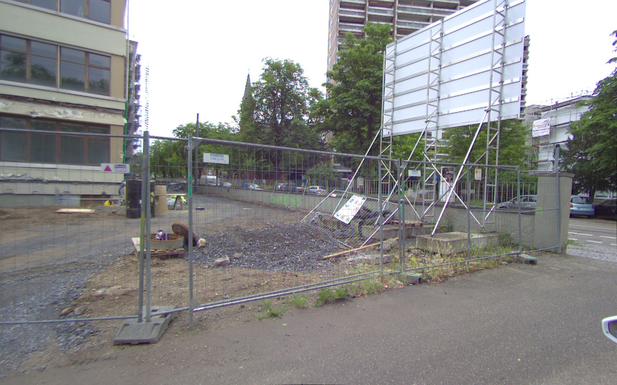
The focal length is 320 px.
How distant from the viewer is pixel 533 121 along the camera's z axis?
3946 cm

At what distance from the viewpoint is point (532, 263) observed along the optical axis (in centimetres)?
658

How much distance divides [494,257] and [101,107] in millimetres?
22039

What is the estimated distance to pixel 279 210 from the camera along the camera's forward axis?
18156 millimetres

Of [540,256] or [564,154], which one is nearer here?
[540,256]

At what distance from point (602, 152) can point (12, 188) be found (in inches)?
1666

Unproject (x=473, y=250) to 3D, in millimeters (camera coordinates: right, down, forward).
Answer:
(3714, 1220, 7218)

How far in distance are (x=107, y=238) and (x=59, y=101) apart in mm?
15106

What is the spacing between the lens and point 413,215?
11.6 meters

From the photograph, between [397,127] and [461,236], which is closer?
[461,236]

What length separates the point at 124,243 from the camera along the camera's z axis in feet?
24.5

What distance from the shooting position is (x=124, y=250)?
6760 millimetres

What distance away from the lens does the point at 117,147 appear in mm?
19995

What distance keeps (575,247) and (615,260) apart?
1906 millimetres

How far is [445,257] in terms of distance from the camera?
22.4ft

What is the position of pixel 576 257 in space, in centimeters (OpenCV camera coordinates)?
(624, 141, 744)

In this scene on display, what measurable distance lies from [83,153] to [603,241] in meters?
26.0

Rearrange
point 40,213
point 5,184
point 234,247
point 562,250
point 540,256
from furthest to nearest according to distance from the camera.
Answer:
point 5,184
point 40,213
point 562,250
point 540,256
point 234,247

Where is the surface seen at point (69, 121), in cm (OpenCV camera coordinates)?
(-1449, -424, 1897)

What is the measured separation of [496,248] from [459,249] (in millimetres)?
757

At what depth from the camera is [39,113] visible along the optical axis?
703 inches

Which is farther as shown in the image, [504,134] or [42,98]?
[504,134]

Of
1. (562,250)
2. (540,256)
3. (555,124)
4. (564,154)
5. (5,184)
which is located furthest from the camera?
(555,124)
